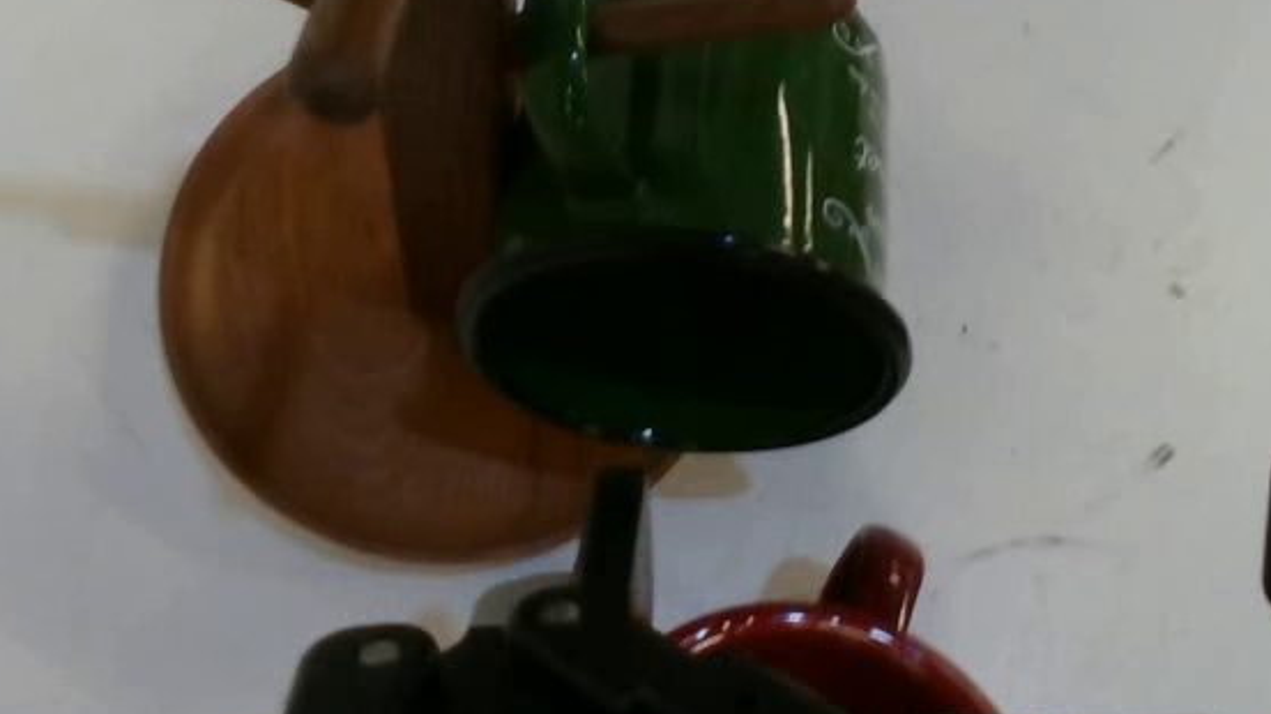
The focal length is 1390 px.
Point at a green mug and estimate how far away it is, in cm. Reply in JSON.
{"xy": [675, 295], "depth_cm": 32.0}
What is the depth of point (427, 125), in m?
0.265
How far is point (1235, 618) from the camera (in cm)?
37.4
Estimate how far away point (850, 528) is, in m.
0.372
